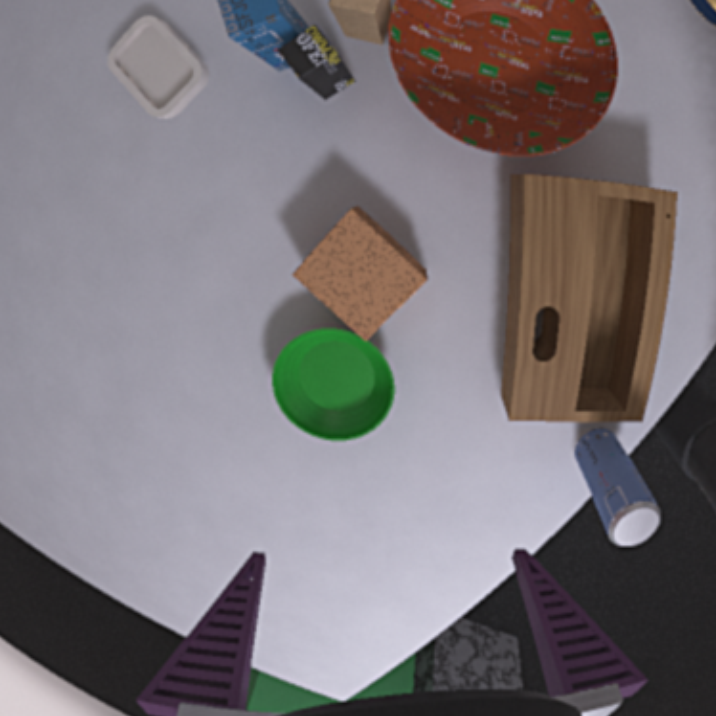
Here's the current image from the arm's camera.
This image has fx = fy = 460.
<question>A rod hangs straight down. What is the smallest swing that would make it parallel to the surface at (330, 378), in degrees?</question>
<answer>90 degrees</answer>
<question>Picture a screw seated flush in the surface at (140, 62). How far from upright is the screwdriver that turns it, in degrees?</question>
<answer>0 degrees</answer>
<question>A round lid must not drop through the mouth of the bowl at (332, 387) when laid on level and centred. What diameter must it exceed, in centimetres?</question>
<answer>11 cm</answer>
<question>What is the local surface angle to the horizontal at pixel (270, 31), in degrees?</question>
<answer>89 degrees</answer>
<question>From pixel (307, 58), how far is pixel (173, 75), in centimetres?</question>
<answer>18 cm</answer>
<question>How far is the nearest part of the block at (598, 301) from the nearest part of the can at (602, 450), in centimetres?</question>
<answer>4 cm</answer>
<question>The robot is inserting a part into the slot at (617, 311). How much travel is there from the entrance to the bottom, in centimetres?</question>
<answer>5 cm</answer>
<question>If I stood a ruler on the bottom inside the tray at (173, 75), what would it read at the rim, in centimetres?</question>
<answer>1 cm</answer>
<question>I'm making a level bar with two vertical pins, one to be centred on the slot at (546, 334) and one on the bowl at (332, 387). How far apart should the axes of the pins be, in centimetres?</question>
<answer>20 cm</answer>
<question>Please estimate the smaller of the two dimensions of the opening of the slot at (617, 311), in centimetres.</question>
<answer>5 cm</answer>
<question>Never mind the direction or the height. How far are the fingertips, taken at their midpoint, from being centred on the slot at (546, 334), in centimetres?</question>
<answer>12 cm</answer>
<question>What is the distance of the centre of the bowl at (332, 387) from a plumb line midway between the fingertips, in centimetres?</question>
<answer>11 cm</answer>
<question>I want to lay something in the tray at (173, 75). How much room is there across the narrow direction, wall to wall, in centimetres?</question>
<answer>5 cm</answer>
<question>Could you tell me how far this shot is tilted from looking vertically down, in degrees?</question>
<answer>23 degrees</answer>
